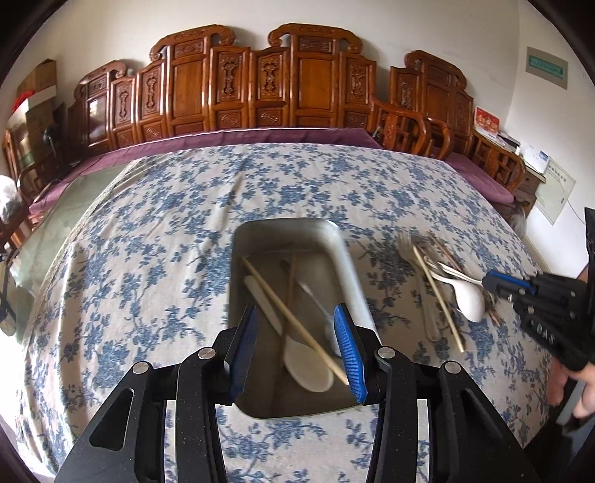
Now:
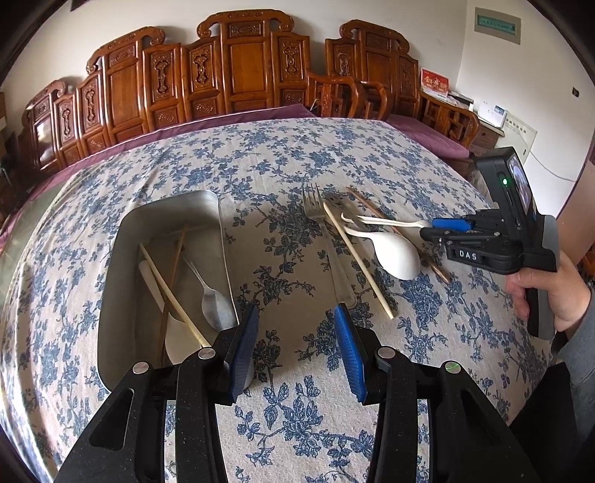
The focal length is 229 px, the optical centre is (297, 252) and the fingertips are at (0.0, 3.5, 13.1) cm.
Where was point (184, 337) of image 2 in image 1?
[306, 359]
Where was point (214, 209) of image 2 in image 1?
[330, 238]
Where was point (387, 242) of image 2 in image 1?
[465, 290]
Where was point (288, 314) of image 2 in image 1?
[392, 342]
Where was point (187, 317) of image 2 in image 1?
[315, 341]
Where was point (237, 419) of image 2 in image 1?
[347, 431]
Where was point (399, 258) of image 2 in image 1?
[473, 304]
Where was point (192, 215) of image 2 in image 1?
[301, 239]
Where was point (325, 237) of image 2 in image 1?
[416, 278]
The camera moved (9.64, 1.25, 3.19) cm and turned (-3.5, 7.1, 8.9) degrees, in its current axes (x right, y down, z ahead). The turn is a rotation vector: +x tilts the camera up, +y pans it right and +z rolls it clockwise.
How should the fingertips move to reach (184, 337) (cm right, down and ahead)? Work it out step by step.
In image 1: (306, 359)
Lens distortion: too large to triangulate
Depth ~ 16.9 cm
Right of the camera ~ -9.6 cm
Down from the camera ~ 7.2 cm
From the fingertips = (right, down, depth) - fingertips = (-9.6, 7.2, 16.9) - (0.0, 3.5, 13.1) = (-9.6, 3.7, 3.8) cm
Would the fingertips close on that exact spot? no
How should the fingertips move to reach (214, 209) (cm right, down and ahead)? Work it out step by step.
In image 1: (330, 238)
Lens distortion: small
Corrected for the turn = (330, 238) rotated by (3.5, -7.1, -8.9) degrees = (298, 221)
Parallax in x = 298 - 214 = 84 px
Pixels from centre = 298 - 297 = 1 px
Depth = (focal length * move right - pixels from centre * move ahead) / parallax = (229 * 9.64 - 1 * 3.19) / 84 = (2207.56 - 3.19) / 84 = 2204.37 / 84 = 26.2 cm
Right of the camera ~ -10.0 cm
Down from the camera ~ -5.3 cm
From the fingertips = (right, down, depth) - fingertips = (-10.0, -5.3, 26.2) - (0.0, 3.5, 13.1) = (-10.0, -8.8, 13.1) cm
Would the fingertips close on that exact spot? no
